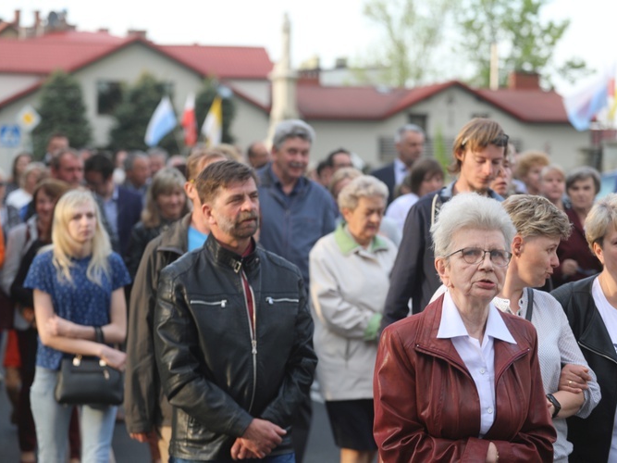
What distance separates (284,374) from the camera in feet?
17.4

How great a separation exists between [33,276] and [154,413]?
1.64 metres

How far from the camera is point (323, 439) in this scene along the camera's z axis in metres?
9.40

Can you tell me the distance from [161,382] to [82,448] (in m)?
1.71

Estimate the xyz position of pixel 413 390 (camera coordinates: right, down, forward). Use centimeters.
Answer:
(38, 57, 391)

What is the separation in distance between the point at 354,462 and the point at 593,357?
8.06 ft

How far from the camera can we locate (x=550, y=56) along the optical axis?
61.6m

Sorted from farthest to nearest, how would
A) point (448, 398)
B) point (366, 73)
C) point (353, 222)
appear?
point (366, 73)
point (353, 222)
point (448, 398)

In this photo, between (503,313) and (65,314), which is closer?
(503,313)

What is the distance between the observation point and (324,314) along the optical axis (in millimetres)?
7165

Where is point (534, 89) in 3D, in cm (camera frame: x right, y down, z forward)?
(1316, -828, 6314)

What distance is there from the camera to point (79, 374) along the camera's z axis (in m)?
6.81

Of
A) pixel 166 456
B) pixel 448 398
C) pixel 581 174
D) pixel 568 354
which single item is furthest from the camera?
pixel 581 174

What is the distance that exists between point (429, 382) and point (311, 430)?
6.01 metres

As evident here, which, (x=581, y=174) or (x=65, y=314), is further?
(x=581, y=174)

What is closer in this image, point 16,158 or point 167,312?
point 167,312

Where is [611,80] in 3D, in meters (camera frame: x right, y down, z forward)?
(7.68, -3.83, 27.44)

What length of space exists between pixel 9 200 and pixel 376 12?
50029 mm

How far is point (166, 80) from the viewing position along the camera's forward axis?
5703cm

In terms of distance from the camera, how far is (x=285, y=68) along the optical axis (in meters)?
45.7

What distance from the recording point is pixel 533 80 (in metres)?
63.0

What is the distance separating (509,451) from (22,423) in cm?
534

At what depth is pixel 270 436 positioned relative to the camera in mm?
5026
